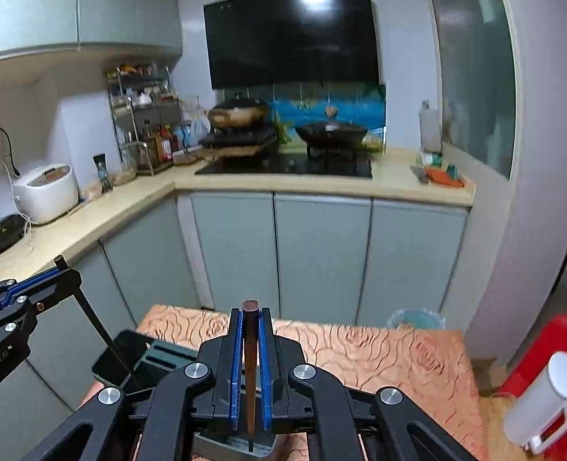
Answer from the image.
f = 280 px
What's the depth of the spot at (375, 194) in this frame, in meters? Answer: 0.94 meters
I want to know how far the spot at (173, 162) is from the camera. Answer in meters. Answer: 1.36 meters
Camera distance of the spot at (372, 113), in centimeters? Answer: 130 centimeters
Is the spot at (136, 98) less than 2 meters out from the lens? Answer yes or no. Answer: yes
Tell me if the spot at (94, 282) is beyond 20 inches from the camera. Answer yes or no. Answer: yes
